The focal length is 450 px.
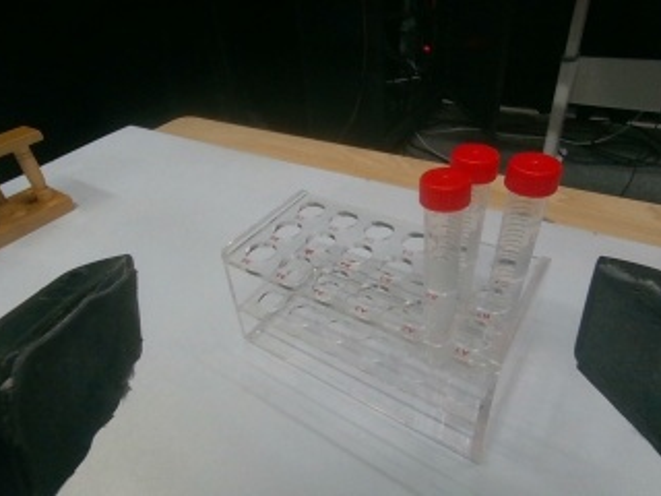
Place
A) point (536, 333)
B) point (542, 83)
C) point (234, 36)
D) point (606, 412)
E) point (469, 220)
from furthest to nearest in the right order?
point (542, 83)
point (234, 36)
point (536, 333)
point (606, 412)
point (469, 220)

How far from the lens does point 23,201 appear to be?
17.68 inches

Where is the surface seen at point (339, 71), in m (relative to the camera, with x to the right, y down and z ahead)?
(0.030, -0.599, 1.519)

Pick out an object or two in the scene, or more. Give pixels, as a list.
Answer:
- clear rack (381, 311)

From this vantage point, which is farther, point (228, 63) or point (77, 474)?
point (228, 63)

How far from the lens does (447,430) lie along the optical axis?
233 mm

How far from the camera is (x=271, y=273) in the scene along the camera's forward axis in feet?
0.78

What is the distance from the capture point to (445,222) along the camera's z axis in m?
0.19

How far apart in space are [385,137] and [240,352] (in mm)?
1589

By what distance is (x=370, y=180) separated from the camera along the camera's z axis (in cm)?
44.6

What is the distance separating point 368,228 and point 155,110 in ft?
4.62

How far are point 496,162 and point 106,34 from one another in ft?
4.52

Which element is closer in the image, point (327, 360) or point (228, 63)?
point (327, 360)

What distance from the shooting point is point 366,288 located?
22.3 centimetres

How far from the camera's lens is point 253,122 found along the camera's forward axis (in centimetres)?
165.4

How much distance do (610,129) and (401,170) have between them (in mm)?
1744

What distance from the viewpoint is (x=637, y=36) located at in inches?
59.81

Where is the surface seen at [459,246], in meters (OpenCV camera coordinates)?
(0.057, 0.000, 0.201)
